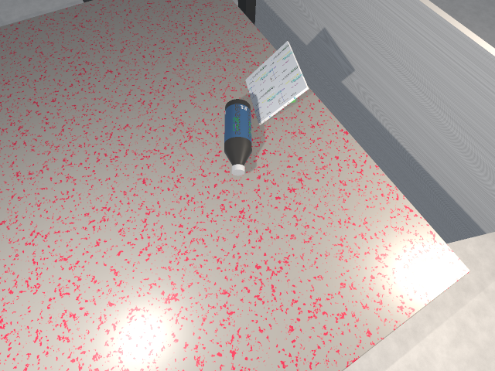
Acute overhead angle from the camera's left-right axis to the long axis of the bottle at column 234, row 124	89°
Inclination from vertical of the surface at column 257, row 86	46°
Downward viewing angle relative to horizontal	66°
